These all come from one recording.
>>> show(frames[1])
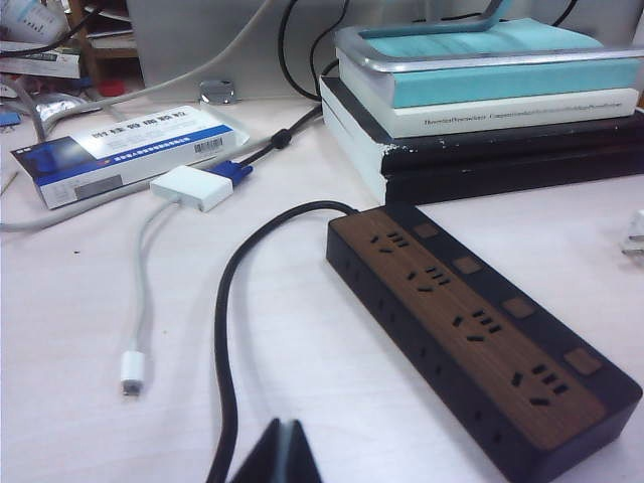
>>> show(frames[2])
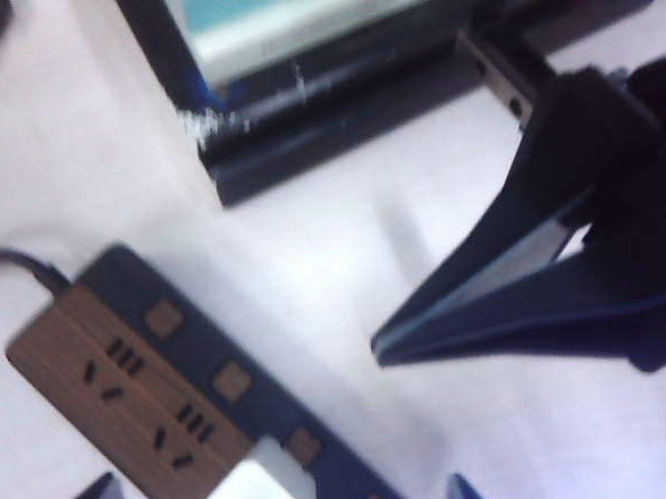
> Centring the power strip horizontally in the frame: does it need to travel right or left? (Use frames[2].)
right
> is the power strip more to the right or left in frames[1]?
right
